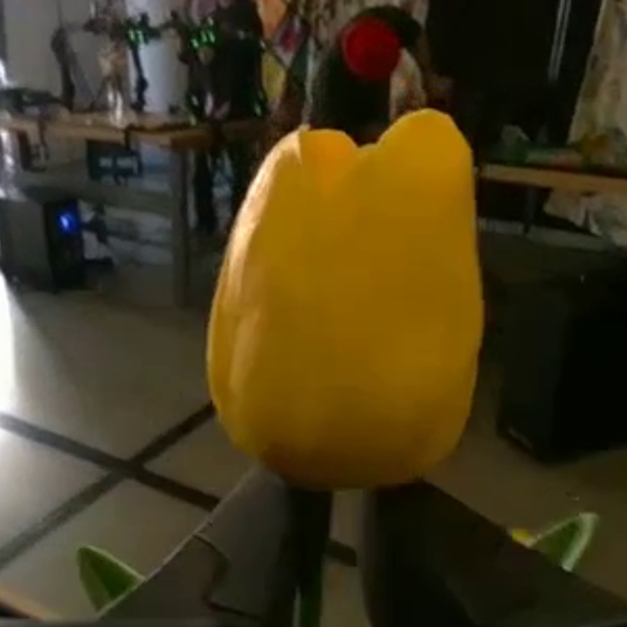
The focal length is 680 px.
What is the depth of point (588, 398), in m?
2.233
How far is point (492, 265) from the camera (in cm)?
288.0
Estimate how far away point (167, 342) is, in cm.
299.9
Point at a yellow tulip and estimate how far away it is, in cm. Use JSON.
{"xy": [340, 303], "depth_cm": 8.1}
